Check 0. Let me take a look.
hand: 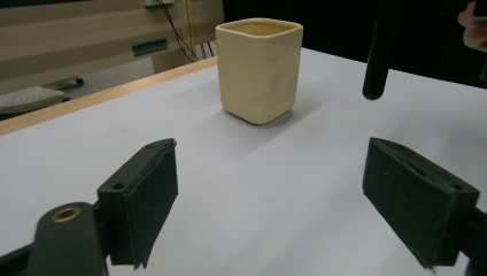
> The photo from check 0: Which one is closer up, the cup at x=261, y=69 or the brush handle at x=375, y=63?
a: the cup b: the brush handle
b
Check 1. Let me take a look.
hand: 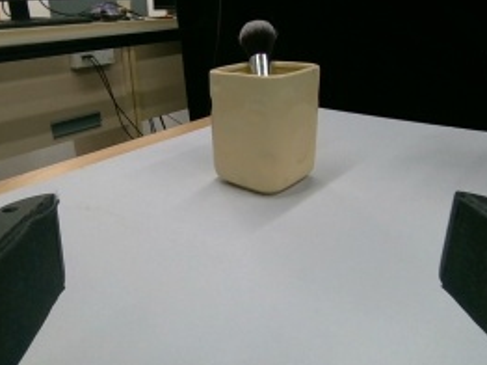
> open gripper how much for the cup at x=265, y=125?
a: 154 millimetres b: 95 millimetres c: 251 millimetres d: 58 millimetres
b
